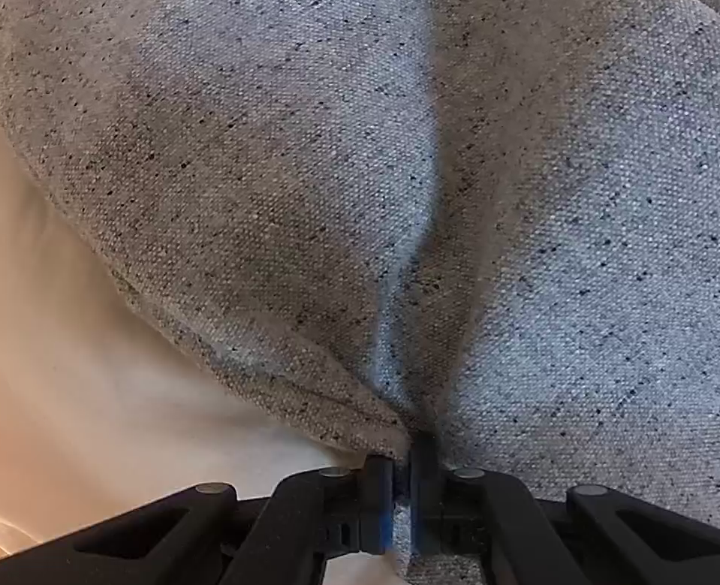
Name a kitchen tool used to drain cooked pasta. A colander
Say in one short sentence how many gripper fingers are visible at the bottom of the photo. There are two gripper fingers.
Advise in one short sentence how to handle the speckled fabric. Keep a firm pinch on the gathered fold and lift slowly so it doesn't slip.
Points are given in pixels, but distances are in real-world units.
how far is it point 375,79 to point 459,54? Roughly 25 mm
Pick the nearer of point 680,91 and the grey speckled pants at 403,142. Point 680,91
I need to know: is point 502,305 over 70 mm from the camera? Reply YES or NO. YES
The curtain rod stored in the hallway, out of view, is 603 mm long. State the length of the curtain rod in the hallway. 603 mm
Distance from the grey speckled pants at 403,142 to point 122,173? Roughly 85 mm
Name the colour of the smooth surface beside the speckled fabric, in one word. Cream
